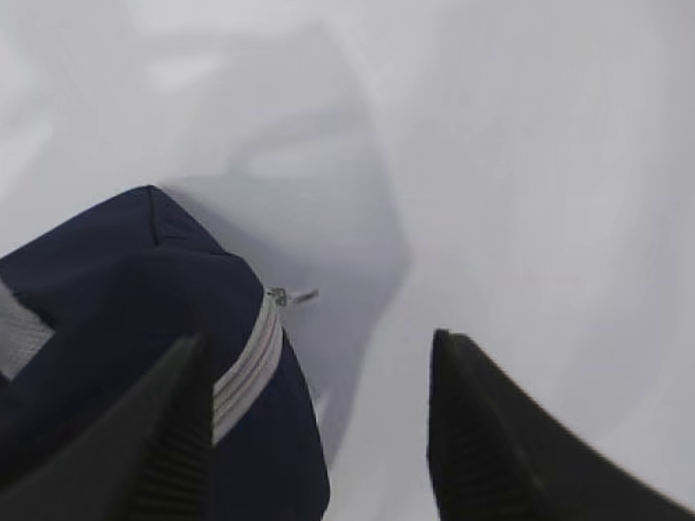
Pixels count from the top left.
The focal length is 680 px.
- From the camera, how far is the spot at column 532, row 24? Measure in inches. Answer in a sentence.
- The z-distance from the camera to the spot at column 532, row 24 is 14 in.
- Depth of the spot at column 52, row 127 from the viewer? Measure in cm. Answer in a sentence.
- The depth of the spot at column 52, row 127 is 42 cm.
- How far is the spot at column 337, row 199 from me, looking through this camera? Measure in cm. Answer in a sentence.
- The estimated depth of the spot at column 337, row 199 from the camera is 37 cm.
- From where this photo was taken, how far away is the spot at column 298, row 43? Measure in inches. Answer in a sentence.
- The spot at column 298, row 43 is at a depth of 15 in.
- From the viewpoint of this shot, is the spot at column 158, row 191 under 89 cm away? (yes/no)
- yes
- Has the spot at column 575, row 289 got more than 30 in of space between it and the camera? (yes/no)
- no
